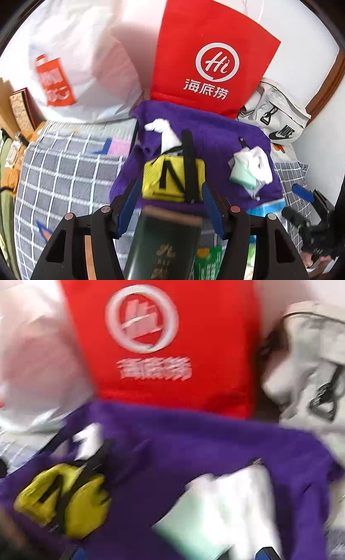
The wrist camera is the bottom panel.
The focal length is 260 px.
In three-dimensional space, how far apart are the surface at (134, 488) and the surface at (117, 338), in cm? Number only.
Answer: 18.5
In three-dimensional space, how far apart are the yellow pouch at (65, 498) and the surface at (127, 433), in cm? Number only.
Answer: 11.0
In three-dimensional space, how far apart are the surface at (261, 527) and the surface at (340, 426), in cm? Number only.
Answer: 14.9
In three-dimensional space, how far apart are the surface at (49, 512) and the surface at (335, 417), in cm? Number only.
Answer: 32.1
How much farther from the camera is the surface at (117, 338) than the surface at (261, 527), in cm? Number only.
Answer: 14.0
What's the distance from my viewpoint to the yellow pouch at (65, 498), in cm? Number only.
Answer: 24.3
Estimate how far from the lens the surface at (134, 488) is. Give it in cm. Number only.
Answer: 27.3
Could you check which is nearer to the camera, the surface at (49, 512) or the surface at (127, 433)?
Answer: surface at (49, 512)
